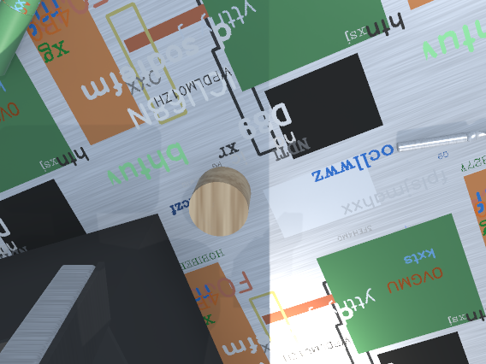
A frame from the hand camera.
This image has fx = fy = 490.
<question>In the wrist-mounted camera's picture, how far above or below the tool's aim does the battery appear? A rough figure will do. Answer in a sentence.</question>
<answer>In the tool frame, the up-or-down offset from the tool line to the battery is 53 millimeters up.</answer>
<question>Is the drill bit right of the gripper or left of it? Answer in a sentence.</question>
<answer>Measured against the claw, the drill bit lies right.</answer>
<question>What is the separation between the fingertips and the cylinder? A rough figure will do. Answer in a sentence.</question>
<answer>The gap from the gripper tips to the cylinder is around 124 millimeters.</answer>
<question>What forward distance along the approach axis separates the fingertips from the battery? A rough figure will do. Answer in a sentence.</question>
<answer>Projected onto the approach axis, the distance from the fingertips to the battery comes to 128 millimeters.</answer>
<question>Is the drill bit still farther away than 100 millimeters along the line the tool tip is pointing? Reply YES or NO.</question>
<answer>YES</answer>
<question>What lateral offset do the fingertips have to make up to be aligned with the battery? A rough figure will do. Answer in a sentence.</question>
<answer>The TCP must translate sideways to align with the battery, by 120 millimeters left.</answer>
